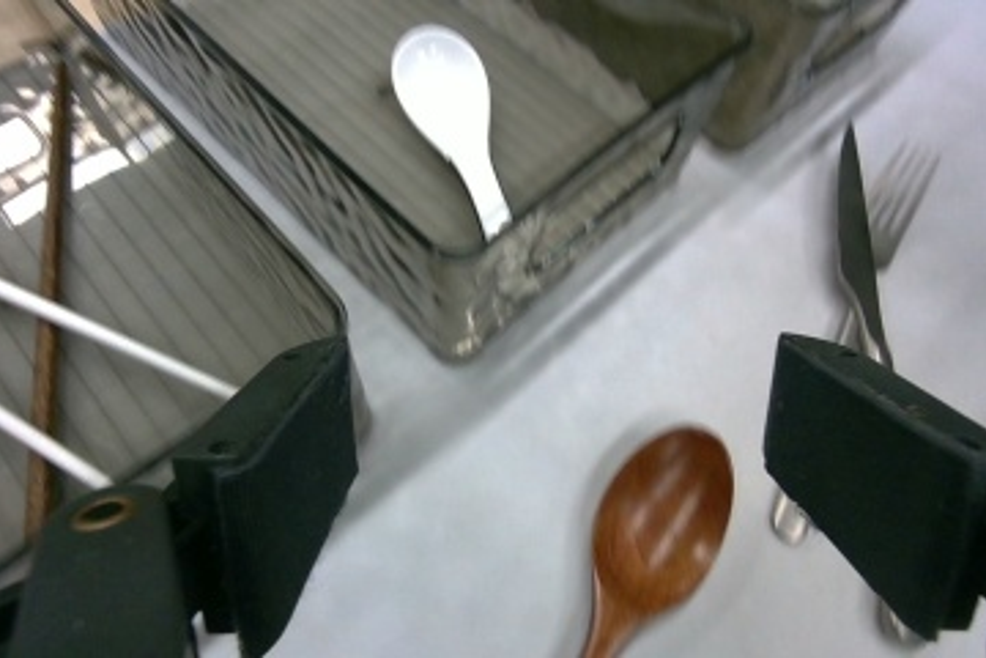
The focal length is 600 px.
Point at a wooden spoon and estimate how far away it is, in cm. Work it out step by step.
Location: (666, 505)
Opposite edges: (595, 527), (710, 565)
Span in pixels = √((710 - 595)² + (565 - 527)²) = 121 px
Physical span ≈ 3.9 cm
Depth = focal length × physical span / span in pixels = 600 × 3.9 / 121 = 19.3 cm
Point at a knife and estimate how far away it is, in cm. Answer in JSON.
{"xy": [855, 248], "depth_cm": 26.2}
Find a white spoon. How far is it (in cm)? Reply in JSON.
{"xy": [436, 69], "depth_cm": 26.4}
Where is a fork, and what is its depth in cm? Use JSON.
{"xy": [899, 185], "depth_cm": 29.4}
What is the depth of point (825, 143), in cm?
30.3
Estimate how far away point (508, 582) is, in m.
0.195
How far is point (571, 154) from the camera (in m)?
0.280
